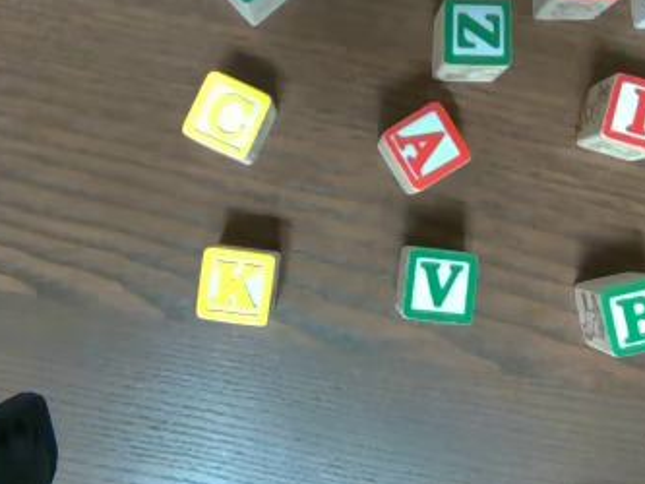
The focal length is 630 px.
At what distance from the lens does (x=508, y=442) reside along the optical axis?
0.975 ft

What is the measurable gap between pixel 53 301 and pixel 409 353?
16.7cm

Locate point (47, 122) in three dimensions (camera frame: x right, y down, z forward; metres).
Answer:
(-0.128, -0.056, 0.296)

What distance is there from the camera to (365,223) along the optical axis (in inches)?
11.63

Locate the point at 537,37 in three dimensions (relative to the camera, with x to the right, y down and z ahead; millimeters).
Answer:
(103, -98, 293)

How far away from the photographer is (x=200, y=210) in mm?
296

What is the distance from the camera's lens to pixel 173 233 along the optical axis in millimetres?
296

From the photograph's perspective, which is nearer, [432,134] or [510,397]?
[432,134]

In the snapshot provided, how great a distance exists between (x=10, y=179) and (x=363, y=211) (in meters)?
0.17

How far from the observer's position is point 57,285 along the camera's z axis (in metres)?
0.30

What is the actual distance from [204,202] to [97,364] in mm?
90

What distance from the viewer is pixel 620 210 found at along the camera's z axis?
0.965 feet

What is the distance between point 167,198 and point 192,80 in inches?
2.23

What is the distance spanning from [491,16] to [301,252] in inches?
5.32

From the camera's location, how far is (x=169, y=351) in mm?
298

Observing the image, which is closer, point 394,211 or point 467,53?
point 467,53

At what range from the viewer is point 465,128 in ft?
0.96

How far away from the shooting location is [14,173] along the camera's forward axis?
0.30 meters

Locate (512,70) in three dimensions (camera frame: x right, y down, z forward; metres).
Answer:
(0.091, -0.082, 0.293)

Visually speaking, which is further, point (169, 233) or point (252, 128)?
point (169, 233)

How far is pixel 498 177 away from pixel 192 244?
147 mm
